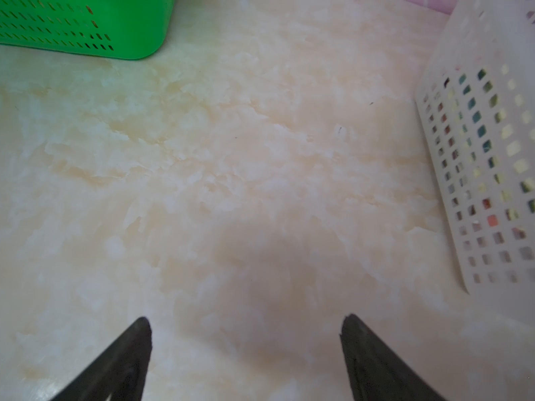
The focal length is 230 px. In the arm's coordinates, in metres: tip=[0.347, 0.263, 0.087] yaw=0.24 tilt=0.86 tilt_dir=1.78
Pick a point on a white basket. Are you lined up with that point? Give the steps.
White basket: pixel (491, 91)
Where the gripper would land if lowered vertically: (240, 316)
Error right in the image ≈ 0.154 m
Error up in the image ≈ 0.122 m
Image right, in the arm's axes = (cos(yaw), sin(yaw)) = (cos(0.24), sin(0.24)) = (0.971, 0.238)
Image up, in the arm's axes = (-sin(yaw), cos(yaw)) = (-0.238, 0.971)
Move = error right × image right + error up × image up = 0.154 × (0.971, 0.238) + 0.122 × (-0.238, 0.971) = (0.120, 0.155) m
Goal = tip + move = (0.347, 0.263) + (0.120, 0.155) = (0.467, 0.418) m
Length of the move = √(0.120² + 0.155²) = 0.196 m
Lined up (within 0.02 m)? 0.196 ≥ 0.02, so no
